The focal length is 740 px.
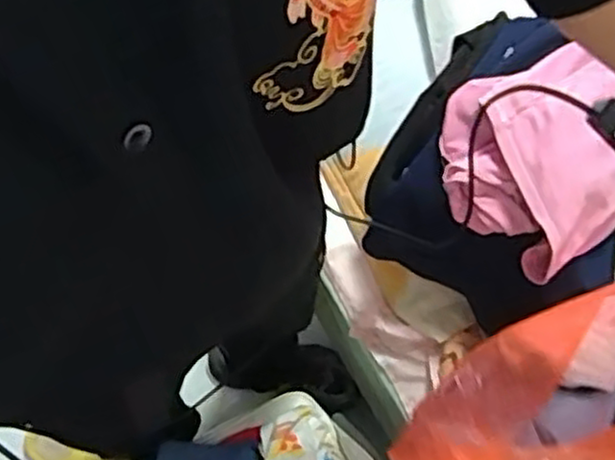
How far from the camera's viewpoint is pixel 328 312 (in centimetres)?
105.2

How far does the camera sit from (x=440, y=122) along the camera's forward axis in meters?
0.775

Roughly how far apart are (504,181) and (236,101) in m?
0.514

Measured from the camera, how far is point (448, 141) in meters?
0.764

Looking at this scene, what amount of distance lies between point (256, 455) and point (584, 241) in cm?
45.0

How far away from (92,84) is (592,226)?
0.646 meters

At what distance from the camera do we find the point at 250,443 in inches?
35.00

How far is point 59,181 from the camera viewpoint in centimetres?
25.7

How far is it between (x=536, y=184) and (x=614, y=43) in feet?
0.839

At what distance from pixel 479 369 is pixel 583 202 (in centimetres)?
19.7

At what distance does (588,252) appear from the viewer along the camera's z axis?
805 mm

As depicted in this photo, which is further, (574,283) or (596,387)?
(574,283)

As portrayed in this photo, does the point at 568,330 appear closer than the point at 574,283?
Yes

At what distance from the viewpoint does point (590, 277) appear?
791mm

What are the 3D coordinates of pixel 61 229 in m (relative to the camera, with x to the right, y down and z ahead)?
(-0.089, 0.000, 0.276)

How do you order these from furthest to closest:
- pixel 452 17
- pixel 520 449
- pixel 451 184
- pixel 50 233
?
pixel 452 17 → pixel 451 184 → pixel 520 449 → pixel 50 233

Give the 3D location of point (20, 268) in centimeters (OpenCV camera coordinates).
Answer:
(-10.5, 1.5, 27.6)

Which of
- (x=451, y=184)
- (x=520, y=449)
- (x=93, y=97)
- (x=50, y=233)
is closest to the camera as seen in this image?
(x=93, y=97)

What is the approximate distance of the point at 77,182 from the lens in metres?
0.265

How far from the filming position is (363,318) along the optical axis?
94.5 centimetres

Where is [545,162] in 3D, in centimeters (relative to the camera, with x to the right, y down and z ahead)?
(23.1, -6.4, 72.6)

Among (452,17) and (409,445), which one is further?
(452,17)

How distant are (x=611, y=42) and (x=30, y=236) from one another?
14.95 inches
